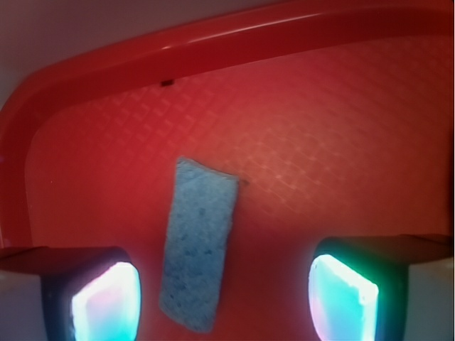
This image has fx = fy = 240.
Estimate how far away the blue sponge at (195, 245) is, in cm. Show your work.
Real span ≈ 2.8 cm
Opposite edges: (166, 241), (225, 250)
Apparent span = √((225 - 166)² + (250 - 241)²) = 60 px
Depth = focal length · real span / apparent span = 240 · 2.8 / 60 = 11.2 cm
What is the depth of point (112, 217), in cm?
12.3
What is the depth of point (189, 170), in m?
0.108
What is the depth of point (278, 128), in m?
0.115
